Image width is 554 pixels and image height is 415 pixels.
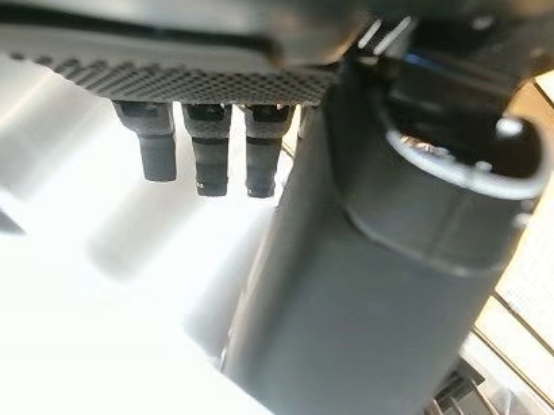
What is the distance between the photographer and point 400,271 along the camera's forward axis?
6.2 centimetres

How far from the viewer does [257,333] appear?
3.15 inches

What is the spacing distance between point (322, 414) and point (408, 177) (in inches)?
2.08

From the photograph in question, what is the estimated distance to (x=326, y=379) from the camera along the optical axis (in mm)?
77

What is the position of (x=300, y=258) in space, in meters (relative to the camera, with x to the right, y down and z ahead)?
(0.004, 0.009, 0.068)

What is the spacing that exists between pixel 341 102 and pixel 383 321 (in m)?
0.04

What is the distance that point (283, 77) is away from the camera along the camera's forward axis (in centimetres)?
6.8

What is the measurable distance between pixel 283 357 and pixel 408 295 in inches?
1.12

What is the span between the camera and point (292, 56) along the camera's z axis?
0.06 m

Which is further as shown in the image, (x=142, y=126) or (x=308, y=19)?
(x=142, y=126)

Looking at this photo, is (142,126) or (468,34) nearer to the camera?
(468,34)

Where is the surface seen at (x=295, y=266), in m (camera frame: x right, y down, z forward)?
(0.003, 0.010, 0.069)

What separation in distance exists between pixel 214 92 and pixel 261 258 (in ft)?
0.11

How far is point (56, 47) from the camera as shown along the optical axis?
61 millimetres

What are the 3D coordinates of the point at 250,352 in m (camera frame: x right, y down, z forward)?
(-0.005, 0.030, 0.083)

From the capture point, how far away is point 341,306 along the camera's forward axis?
0.224ft

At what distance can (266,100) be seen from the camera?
0.247 ft

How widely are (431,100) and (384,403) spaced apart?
0.183 ft

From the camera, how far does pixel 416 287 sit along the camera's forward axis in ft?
0.21
